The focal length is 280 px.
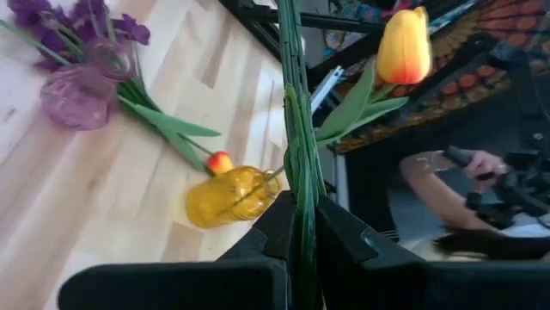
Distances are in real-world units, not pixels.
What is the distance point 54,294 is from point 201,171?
0.203 meters

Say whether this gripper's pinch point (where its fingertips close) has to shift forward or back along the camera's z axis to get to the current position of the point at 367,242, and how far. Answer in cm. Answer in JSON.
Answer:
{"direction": "back", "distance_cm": 4.4}

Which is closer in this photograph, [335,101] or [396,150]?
[335,101]

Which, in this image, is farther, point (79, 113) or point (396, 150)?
point (396, 150)

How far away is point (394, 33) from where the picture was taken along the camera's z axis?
167 millimetres

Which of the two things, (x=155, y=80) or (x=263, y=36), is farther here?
(x=263, y=36)

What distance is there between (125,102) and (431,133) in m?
2.202

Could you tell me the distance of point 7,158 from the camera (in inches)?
9.43

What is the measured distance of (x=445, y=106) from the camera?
210.7 cm

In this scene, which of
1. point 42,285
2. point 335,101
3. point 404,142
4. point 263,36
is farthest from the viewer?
point 404,142

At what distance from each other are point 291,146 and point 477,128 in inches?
87.45

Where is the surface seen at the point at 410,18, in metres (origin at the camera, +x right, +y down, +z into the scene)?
(0.078, -0.082, 0.163)

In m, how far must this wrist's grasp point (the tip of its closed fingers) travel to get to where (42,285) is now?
0.257

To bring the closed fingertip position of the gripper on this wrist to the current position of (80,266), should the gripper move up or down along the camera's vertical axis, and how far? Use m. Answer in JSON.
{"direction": "down", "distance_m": 0.082}

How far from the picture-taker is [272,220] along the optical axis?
7.9 centimetres

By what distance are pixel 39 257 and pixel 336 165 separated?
2.285 metres

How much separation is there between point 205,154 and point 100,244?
0.179 meters

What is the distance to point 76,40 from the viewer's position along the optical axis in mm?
302

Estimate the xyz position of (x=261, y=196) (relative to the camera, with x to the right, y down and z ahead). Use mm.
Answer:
(-18, 44, 315)

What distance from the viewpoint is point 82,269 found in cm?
25.5

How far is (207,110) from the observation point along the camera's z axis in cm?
44.0

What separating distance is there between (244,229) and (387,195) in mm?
1838

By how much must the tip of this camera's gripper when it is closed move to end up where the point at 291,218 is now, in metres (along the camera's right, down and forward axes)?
(-0.006, -0.002, -0.030)

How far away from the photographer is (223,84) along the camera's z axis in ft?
1.601

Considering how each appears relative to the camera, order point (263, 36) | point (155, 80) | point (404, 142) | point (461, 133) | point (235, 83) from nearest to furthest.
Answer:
point (155, 80) → point (235, 83) → point (263, 36) → point (461, 133) → point (404, 142)

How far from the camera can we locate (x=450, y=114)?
205.6 centimetres

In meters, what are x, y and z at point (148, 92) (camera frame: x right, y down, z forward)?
(-0.172, -0.086, 0.367)
